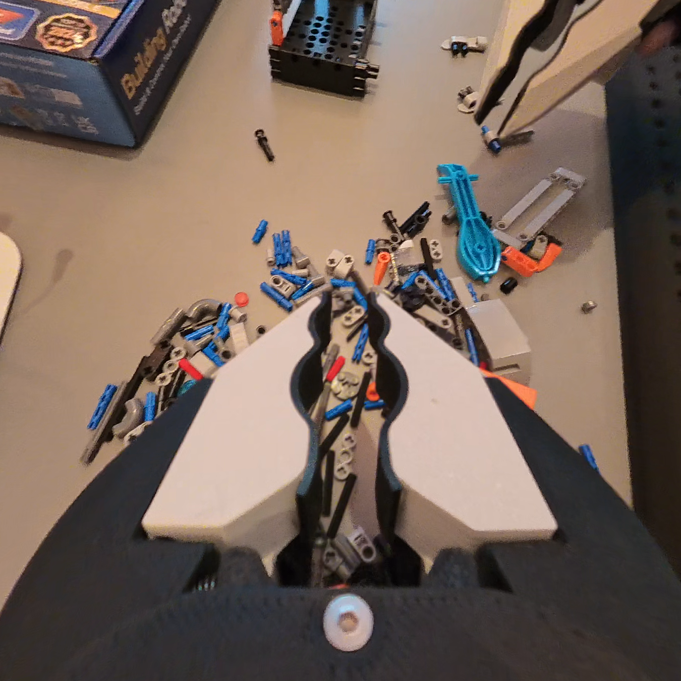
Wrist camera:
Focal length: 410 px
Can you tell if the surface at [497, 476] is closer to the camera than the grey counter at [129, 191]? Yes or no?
Yes

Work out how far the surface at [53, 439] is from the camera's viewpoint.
About 20.9 cm

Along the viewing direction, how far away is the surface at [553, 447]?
About 7.6 cm

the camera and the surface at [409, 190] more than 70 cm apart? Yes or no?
No

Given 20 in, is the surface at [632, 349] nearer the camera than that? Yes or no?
Yes

